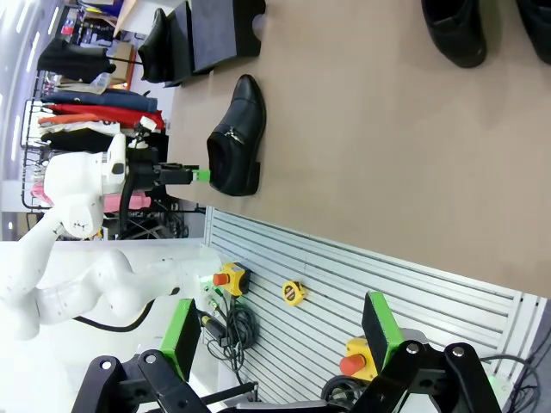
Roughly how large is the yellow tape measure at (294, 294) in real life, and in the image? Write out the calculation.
Physical size ~ 5.8 cm
Opposite edges: (294, 281), (294, 305)
Size in pixels = 305 - 281 = 24 px
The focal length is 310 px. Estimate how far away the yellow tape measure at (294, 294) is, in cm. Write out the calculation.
Distance from the camera = focal length * physical size / size in pixels = 310 * 5.8 / 24 = 74.9 cm
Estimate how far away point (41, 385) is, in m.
1.28
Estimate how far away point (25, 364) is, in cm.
121.7
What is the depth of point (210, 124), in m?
0.83
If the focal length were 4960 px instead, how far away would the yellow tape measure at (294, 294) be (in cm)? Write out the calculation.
Distance from the camera = focal length * physical size / size in pixels = 4960 * 5.8 / 24 = 1198.7 cm
